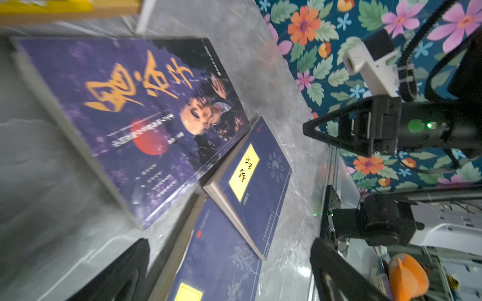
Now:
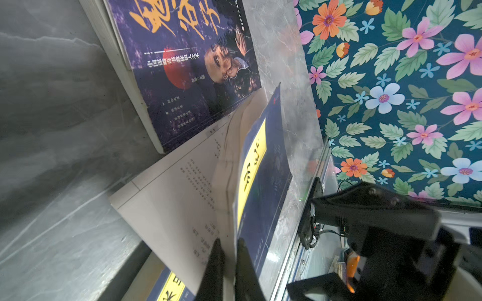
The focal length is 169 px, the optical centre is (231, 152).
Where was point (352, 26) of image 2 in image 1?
[328, 26]
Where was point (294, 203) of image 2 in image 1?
[307, 221]
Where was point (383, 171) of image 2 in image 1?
[403, 162]
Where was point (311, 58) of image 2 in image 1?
[295, 65]
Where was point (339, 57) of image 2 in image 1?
[323, 58]
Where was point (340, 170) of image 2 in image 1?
[354, 169]
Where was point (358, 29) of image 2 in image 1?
[336, 27]
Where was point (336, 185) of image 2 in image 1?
[353, 186]
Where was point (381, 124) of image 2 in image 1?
hidden
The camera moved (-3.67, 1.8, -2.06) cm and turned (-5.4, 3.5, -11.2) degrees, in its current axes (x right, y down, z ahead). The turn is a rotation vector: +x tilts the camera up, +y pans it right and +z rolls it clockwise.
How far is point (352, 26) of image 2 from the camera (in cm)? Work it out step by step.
Match in image 1: (328, 26)
Lens distortion: small, but non-square pixels can throw off triangulation
Estimated depth ≈ 47.8 cm
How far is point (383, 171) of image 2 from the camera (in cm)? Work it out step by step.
Match in image 1: (403, 162)
Lens distortion: small
Corrected for the turn = (403, 162) rotated by (5.4, -3.5, 11.2) degrees = (378, 176)
Parallax in x = 378 − 383 = -5 px, too small to triangulate
Estimated depth ≈ 62.5 cm
